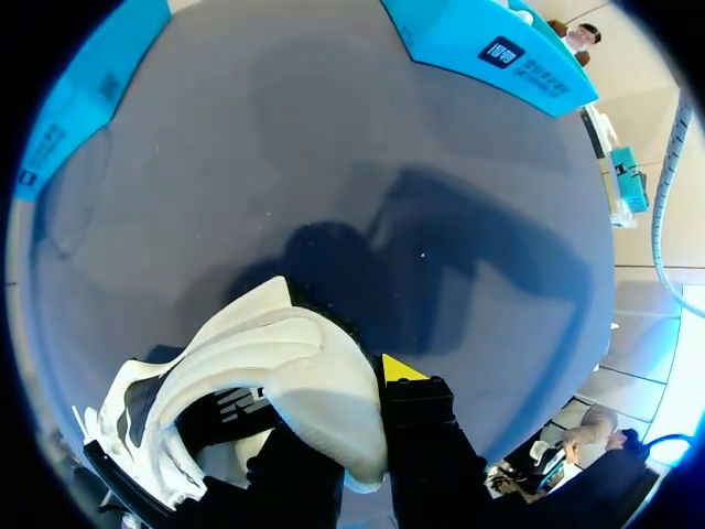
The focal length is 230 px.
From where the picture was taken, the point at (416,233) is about 8.0 inches away.
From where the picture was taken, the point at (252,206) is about 6.5 inches away.
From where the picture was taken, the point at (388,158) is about 7.7 inches away.
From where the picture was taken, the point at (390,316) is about 7.8 inches away.
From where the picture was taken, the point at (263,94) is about 6.3 inches away.
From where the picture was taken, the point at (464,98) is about 8.6 inches away.
